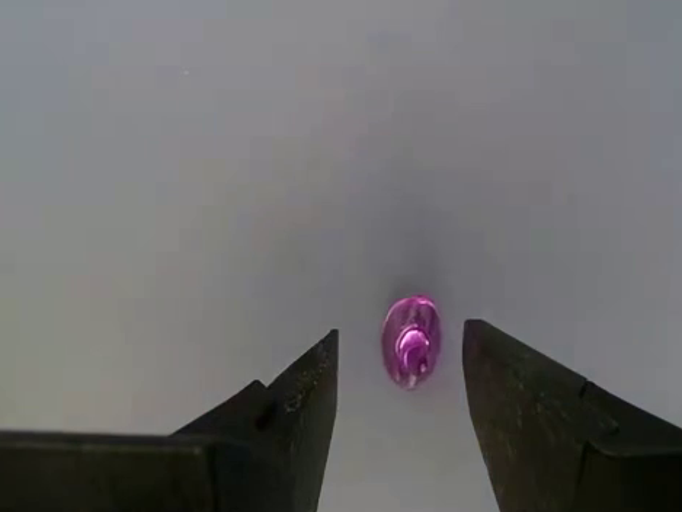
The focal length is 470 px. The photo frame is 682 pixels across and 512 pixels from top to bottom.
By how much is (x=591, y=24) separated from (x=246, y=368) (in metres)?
0.117

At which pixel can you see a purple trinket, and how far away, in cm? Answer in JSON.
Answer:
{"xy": [410, 341], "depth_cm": 11.3}

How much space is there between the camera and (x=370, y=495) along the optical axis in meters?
0.123

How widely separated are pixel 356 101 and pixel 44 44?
76mm

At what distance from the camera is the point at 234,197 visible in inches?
4.55

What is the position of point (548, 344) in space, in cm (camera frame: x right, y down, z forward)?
(5.2, 2.2, 11.6)

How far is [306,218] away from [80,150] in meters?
0.058

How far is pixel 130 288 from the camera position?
0.391 ft

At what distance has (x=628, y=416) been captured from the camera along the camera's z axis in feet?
0.205

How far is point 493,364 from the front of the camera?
86mm

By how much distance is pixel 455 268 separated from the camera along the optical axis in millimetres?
115

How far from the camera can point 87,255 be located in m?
0.119

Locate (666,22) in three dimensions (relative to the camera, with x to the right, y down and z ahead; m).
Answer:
(0.075, -0.054, 0.107)

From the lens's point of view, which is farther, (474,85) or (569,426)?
(474,85)

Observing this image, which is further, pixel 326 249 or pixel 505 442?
pixel 326 249

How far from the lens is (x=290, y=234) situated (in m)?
0.116

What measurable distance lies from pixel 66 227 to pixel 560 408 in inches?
4.59

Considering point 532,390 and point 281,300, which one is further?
point 281,300
